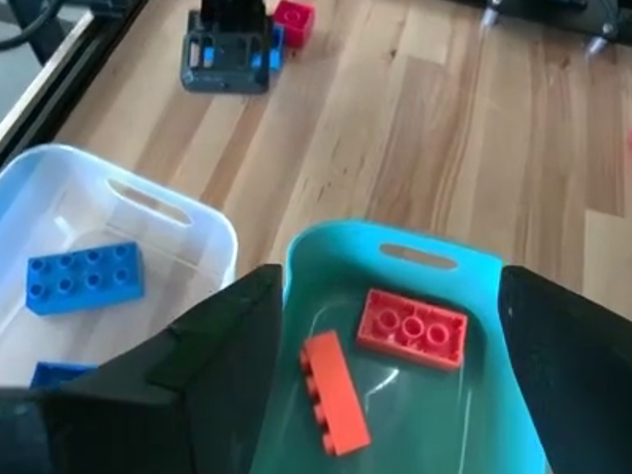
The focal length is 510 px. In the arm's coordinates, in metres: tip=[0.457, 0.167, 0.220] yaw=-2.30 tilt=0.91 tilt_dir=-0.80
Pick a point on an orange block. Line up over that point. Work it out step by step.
Orange block: pixel (337, 391)
Spot straight below the gripper: (346, 428)
Gap right in the picture ≈ -0.005 m
Gap up in the picture ≈ 0.019 m
Picture right, in the arm's axes = (cos(yaw), sin(yaw)) = (cos(-2.30), sin(-2.30)) = (-0.666, -0.746)
Picture up, in the arm's axes = (-sin(yaw), cos(yaw)) = (0.746, -0.666)
Move = gap right × picture right + gap up × picture up = -0.005 × (-0.666, -0.746) + 0.019 × (0.746, -0.666) = (0.018, -0.009) m
New position = tip + move = (0.457, 0.167) + (0.018, -0.009) = (0.475, 0.158) m
Length of the move = √(0.018² + (-0.009)²) = 0.02012 m
Lined up to begin with (within 0.02 m)? 0.02012 ≥ 0.02, so no
